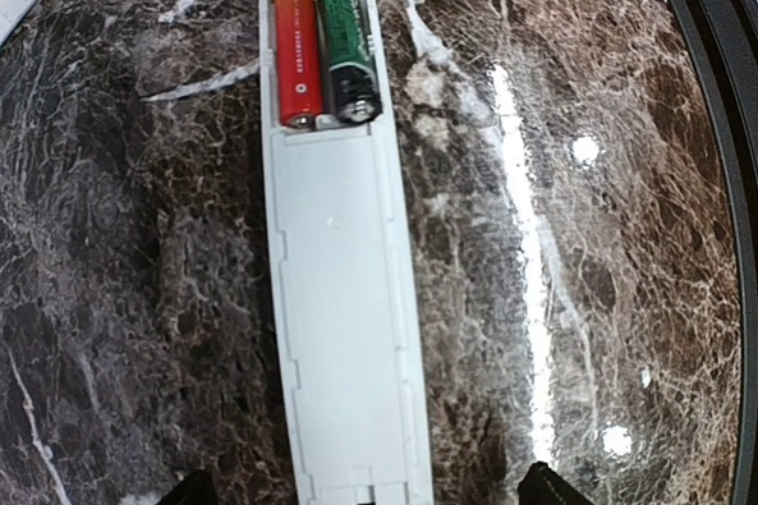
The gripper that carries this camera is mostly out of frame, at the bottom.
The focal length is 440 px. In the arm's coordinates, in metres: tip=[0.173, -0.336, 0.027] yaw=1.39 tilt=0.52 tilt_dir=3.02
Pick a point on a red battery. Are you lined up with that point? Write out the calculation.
Red battery: pixel (298, 54)
Spot straight below the gripper: (370, 494)
Gap right in the picture ≈ -0.013 m
Gap up in the picture ≈ 0.101 m
Picture right, in the arm's axes = (cos(yaw), sin(yaw)) = (cos(1.39), sin(1.39)) = (0.180, 0.984)
Picture up, in the arm's axes = (-sin(yaw), cos(yaw)) = (-0.984, 0.180)
Move = gap right * picture right + gap up * picture up = -0.013 * (0.180, 0.984) + 0.101 * (-0.984, 0.180) = (-0.102, 0.005) m
Target = tip + move = (0.173, -0.336) + (-0.102, 0.005) = (0.071, -0.331) m
Length of the move = sqrt((-0.102)^2 + 0.005^2) = 0.102 m
Lined up (within 0.02 m)? 0.102 >= 0.02, so no
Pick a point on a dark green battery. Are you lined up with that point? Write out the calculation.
Dark green battery: pixel (352, 74)
Spot straight below the gripper: (370, 494)
Gap right in the picture ≈ -0.002 m
Gap up in the picture ≈ 0.092 m
Picture right, in the arm's axes = (cos(yaw), sin(yaw)) = (cos(1.39), sin(1.39)) = (0.180, 0.984)
Picture up, in the arm's axes = (-sin(yaw), cos(yaw)) = (-0.984, 0.180)
Move = gap right * picture right + gap up * picture up = -0.002 * (0.180, 0.984) + 0.092 * (-0.984, 0.180) = (-0.091, 0.015) m
Target = tip + move = (0.173, -0.336) + (-0.091, 0.015) = (0.082, -0.321) m
Length of the move = sqrt((-0.091)^2 + 0.015^2) = 0.092 m
Lined up (within 0.02 m)? 0.092 >= 0.02, so no
